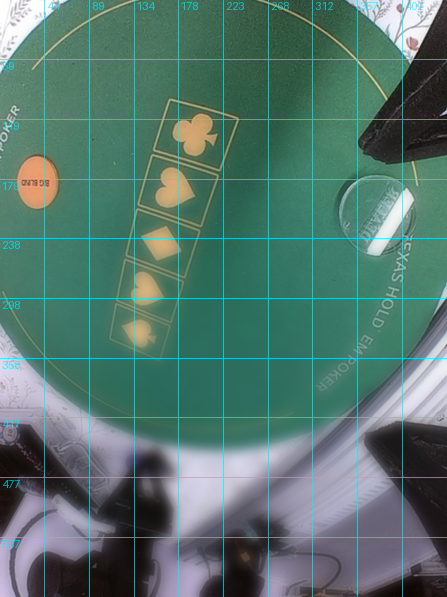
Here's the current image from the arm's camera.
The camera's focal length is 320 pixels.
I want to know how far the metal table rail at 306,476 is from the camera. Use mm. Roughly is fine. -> 343 mm
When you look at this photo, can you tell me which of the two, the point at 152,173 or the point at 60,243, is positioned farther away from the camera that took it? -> The point at 60,243
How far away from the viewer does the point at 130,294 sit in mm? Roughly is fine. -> 274 mm
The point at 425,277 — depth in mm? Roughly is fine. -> 225 mm
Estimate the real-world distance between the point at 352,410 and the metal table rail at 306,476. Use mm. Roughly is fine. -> 119 mm
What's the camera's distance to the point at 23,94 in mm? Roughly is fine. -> 210 mm
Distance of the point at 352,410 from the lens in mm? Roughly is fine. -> 295 mm
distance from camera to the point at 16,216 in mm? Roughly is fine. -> 260 mm
